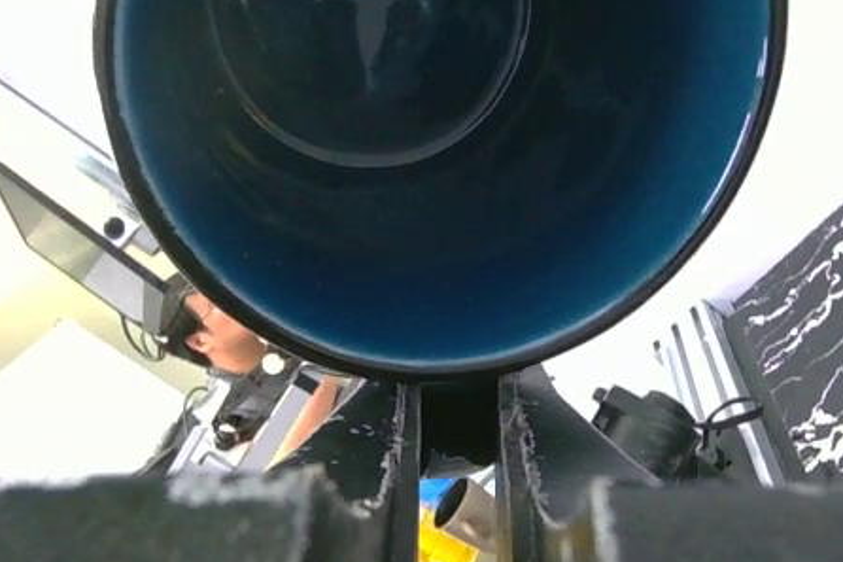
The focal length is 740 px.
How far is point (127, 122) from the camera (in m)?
0.092
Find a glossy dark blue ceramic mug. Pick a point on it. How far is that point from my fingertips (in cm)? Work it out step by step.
Where the fingertips would meet: pixel (463, 341), depth ~ 14.9 cm
Glossy dark blue ceramic mug: pixel (441, 42), depth ~ 16.2 cm
Forward = object depth - fingertip depth = 16.2 - 14.9 = 1.3 cm
Right of the fingertips ~ -0.5 cm
Down from the fingertips ~ -6.4 cm
Total distance = sqrt(forward**2 + right**2 + down**2) = sqrt(1.3**2 + (-0.5)**2 + (-6.4)**2) = 6.5 cm
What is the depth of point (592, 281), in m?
0.122
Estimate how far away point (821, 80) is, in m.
0.713
